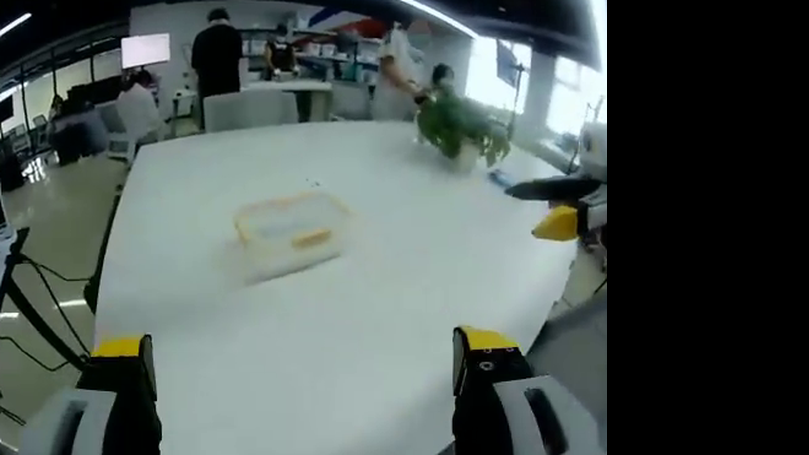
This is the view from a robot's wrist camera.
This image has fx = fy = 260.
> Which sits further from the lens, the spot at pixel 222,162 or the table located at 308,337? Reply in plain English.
Between the spot at pixel 222,162 and the table located at 308,337, the one that lies farther from the camera is the spot at pixel 222,162.
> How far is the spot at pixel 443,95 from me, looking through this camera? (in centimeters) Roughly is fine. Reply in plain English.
The camera depth at the spot at pixel 443,95 is 74 cm.
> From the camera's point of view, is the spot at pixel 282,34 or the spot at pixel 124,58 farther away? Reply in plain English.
When the spot at pixel 124,58 and the spot at pixel 282,34 are compared by camera distance, the farther is the spot at pixel 282,34.
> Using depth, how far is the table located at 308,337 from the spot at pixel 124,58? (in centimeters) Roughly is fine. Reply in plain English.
The table located at 308,337 and the spot at pixel 124,58 are 291 cm apart.
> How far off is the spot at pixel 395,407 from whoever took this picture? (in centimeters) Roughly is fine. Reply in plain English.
The range from the camera to the spot at pixel 395,407 is 23 cm.
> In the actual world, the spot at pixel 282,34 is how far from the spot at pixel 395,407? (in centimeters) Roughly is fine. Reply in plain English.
Measured in 3D, the distance from the spot at pixel 282,34 to the spot at pixel 395,407 is 539 cm.
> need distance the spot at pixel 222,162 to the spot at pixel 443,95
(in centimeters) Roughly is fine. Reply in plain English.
The distance of the spot at pixel 222,162 from the spot at pixel 443,95 is about 79 cm.
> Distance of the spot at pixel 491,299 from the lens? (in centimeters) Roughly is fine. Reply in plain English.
Measured from the camera, the spot at pixel 491,299 is 35 cm away.
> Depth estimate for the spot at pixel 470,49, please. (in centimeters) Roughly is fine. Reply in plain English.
The spot at pixel 470,49 appears at a camera distance of 379 cm.
